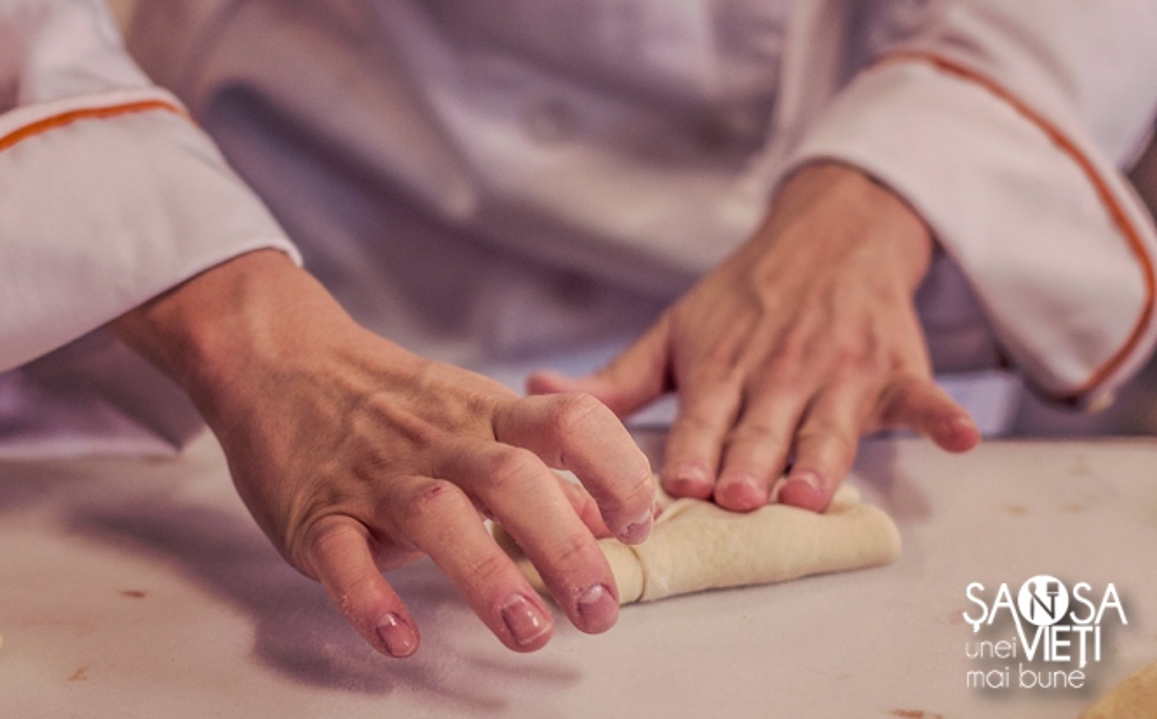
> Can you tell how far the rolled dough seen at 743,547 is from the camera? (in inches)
The depth of the rolled dough seen at 743,547 is 18.5 in.
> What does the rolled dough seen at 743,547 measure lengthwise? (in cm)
The longest side of the rolled dough seen at 743,547 is approximately 12.0 cm.
